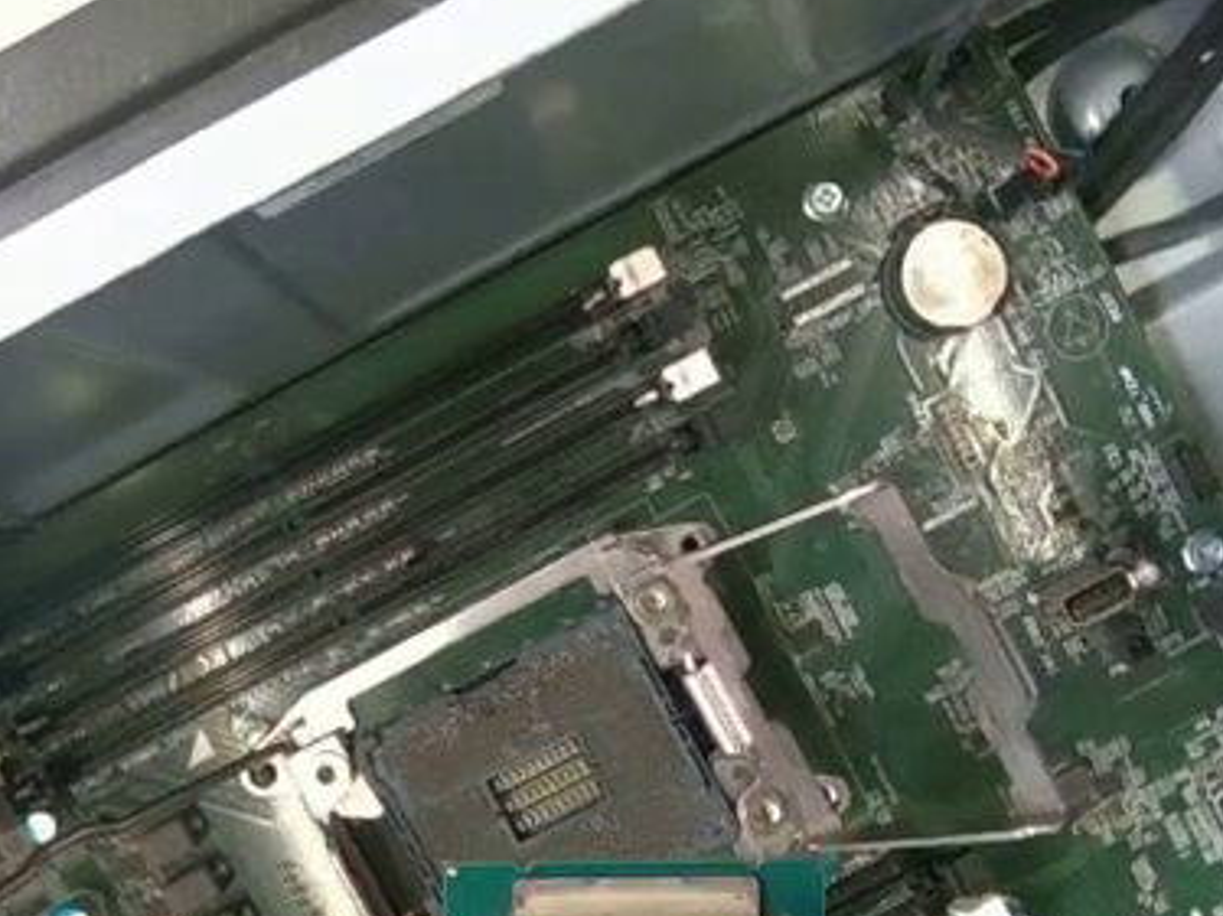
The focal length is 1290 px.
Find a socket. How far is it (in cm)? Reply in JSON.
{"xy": [543, 787], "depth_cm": 25.1}
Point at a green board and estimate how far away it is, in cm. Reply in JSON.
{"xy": [1218, 842], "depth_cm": 25.8}
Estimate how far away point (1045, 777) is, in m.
0.253
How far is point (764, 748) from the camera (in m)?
0.242
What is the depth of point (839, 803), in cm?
25.4
